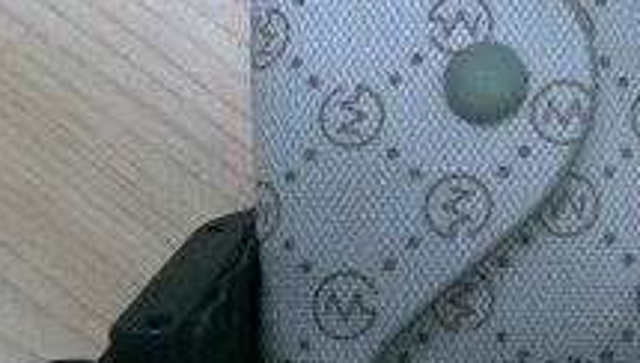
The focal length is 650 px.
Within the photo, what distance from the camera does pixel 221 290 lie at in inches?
3.01

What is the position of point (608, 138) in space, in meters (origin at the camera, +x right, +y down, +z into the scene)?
(0.035, -0.005, 0.075)

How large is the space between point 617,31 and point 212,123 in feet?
0.233

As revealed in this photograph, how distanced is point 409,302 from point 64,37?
8.5 cm

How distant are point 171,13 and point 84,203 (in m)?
0.037

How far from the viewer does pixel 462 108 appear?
0.249 ft

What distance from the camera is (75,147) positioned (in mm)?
123

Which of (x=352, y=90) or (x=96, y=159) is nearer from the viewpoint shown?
(x=352, y=90)

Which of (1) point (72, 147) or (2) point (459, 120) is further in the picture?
(1) point (72, 147)

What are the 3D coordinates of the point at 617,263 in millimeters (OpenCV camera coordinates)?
(36, 10, 74)

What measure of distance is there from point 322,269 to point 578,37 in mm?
42

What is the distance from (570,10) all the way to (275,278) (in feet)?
0.160

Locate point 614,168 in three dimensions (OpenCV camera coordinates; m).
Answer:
(0.036, -0.002, 0.075)

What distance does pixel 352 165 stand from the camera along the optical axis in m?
0.078

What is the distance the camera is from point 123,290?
0.389ft

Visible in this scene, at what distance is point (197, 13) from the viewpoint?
12.2 cm

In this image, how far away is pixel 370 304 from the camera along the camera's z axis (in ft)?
0.255

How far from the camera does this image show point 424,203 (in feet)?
0.251

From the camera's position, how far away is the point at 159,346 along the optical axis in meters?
0.067

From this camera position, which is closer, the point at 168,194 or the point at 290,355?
the point at 290,355
